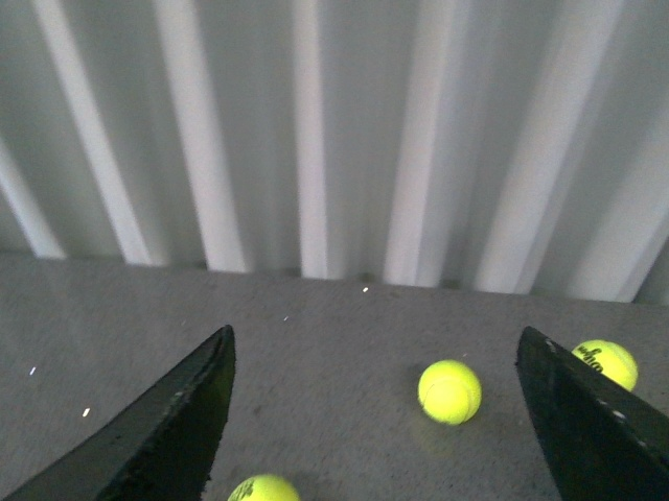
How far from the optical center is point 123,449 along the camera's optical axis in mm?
63

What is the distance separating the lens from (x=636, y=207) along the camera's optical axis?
1.812 feet

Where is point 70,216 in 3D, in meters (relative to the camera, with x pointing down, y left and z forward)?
(-0.066, 0.433, 0.680)

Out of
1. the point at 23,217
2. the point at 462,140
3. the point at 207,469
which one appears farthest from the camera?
the point at 23,217

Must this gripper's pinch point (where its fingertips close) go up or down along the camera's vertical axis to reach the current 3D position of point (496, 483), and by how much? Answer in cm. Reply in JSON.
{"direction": "down", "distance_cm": 21.0}

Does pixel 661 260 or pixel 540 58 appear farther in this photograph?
pixel 661 260

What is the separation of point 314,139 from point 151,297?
359 mm

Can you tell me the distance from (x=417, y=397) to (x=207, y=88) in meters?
0.463

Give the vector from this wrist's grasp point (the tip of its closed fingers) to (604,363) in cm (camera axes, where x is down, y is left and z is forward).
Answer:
(9.2, -27.6, 33.4)

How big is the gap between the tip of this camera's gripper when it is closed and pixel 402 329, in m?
0.526

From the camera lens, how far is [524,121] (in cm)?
52.8

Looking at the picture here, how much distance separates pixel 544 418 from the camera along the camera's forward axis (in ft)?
0.291

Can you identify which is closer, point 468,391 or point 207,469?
point 207,469

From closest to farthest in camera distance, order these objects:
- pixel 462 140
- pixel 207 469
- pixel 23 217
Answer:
pixel 207 469
pixel 462 140
pixel 23 217

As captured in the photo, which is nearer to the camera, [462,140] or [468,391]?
[468,391]

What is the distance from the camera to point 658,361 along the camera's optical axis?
0.571 metres

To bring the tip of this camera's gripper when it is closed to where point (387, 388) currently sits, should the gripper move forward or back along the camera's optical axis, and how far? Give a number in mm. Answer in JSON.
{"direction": "forward", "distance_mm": 420}

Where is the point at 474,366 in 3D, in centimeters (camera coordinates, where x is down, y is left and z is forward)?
(14.7, -18.6, 55.4)

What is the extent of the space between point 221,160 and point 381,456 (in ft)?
1.386

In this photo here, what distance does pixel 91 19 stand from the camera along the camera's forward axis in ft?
1.623

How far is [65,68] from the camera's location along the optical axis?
0.509 metres

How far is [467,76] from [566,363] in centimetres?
48.6

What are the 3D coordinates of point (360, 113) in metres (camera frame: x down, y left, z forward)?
(-0.182, -0.033, 0.528)

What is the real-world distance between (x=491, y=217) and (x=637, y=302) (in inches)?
11.96

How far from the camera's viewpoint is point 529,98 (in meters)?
0.512

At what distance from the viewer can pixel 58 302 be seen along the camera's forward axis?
0.641m

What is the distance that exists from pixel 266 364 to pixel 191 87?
1.206ft
